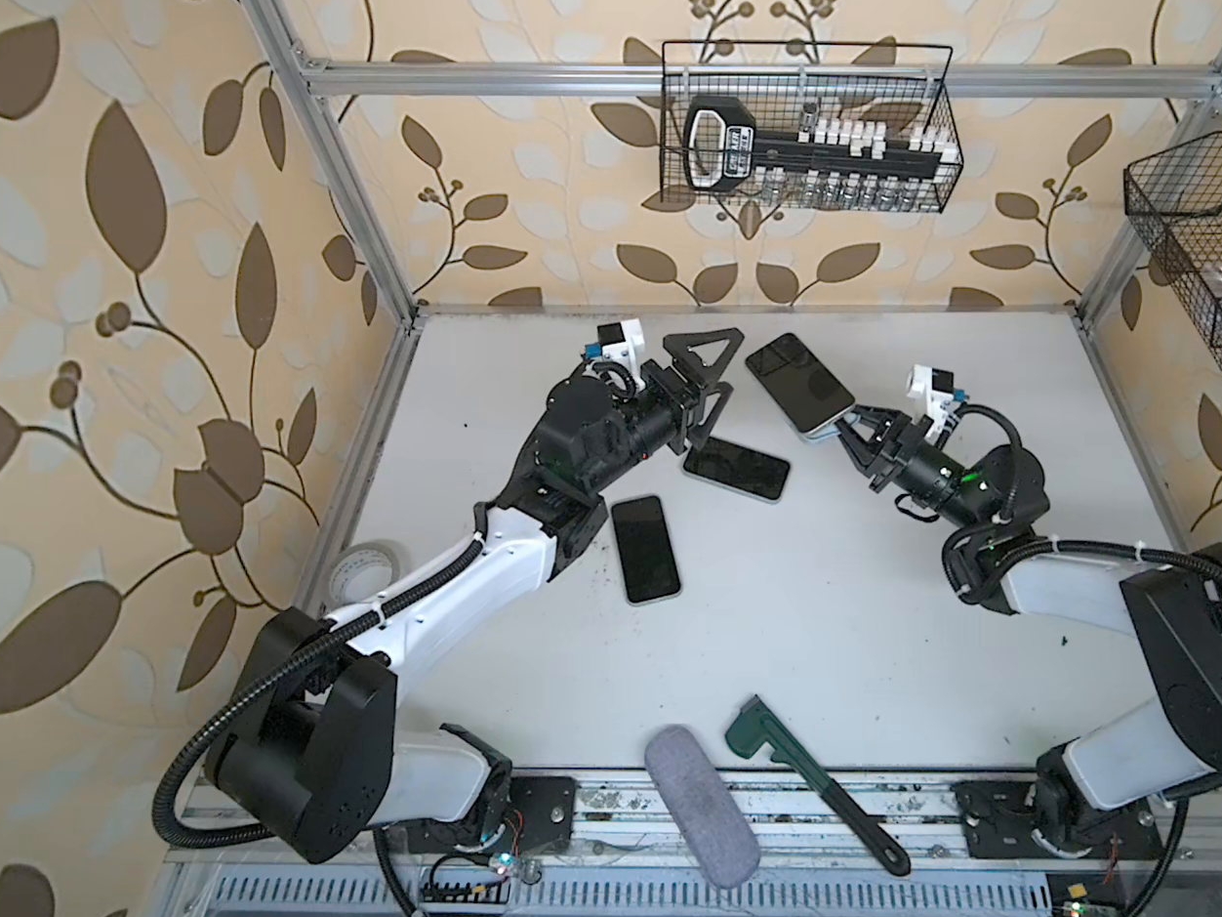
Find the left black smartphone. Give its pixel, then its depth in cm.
(648, 558), 93.1 cm
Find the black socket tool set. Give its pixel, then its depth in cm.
(822, 162), 85.0 cm
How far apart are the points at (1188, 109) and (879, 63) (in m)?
0.433
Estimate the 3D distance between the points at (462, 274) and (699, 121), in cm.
56.9
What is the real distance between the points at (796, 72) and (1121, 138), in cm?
48.2
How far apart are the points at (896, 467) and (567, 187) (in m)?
0.654
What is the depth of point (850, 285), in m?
1.225
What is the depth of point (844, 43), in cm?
90.5
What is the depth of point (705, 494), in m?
1.003
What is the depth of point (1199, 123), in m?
0.966
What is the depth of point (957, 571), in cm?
71.4
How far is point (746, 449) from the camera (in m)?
1.045
